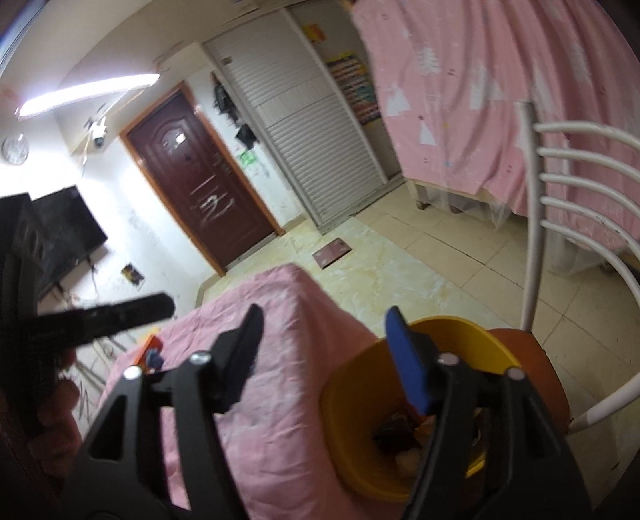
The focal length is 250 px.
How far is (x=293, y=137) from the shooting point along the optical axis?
5.941 ft

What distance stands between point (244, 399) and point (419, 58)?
143.9cm

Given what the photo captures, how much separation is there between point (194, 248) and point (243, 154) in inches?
45.87

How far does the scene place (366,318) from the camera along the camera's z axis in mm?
1218

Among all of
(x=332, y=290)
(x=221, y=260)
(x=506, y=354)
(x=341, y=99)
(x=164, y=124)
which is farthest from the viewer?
(x=221, y=260)

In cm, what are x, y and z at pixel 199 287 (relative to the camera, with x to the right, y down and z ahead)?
(-147.3, 41.1, 263.1)

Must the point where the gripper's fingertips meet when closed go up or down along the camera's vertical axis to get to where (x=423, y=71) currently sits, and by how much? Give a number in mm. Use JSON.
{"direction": "up", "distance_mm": 957}

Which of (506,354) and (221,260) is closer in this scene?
(506,354)

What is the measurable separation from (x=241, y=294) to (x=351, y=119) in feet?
6.458

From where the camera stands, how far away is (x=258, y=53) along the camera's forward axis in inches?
57.04

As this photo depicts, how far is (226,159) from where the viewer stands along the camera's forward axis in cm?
231.3

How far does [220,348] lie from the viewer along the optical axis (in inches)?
3.30

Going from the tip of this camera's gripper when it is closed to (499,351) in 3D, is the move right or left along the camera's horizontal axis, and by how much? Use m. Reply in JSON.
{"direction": "right", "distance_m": 0.204}

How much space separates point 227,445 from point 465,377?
0.205m

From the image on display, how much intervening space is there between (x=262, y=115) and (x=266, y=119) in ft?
0.163

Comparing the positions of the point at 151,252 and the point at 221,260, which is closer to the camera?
the point at 151,252

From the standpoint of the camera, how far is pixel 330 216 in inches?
85.30

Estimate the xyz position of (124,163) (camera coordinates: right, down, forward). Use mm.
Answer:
(-2145, -957, 1862)

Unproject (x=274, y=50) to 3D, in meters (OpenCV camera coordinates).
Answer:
(-0.406, -1.640, 1.471)

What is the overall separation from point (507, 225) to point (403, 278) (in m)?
0.706

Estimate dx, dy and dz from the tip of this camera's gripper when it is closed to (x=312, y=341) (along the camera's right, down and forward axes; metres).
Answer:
(-0.014, 0.060, 0.123)

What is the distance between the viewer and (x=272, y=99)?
5.393 ft

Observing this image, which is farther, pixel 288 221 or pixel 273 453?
pixel 288 221

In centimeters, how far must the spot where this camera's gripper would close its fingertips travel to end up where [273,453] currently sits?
12.4

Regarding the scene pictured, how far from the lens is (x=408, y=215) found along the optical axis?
5.769 ft

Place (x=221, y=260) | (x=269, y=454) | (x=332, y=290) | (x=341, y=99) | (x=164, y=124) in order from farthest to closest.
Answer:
(x=221, y=260) > (x=164, y=124) > (x=341, y=99) > (x=332, y=290) > (x=269, y=454)

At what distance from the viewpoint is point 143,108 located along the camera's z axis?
5.526 ft
